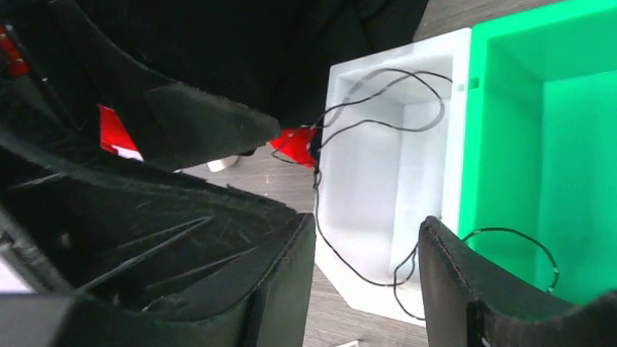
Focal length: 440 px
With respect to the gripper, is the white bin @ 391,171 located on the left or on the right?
Right.
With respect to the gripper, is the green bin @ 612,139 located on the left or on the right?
Right.
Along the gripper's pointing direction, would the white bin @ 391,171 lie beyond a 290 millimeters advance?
No.
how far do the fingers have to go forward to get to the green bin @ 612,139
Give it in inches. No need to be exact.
About 4 inches.
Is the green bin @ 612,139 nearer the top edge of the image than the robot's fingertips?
Yes.
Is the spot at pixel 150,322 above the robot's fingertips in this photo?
No.
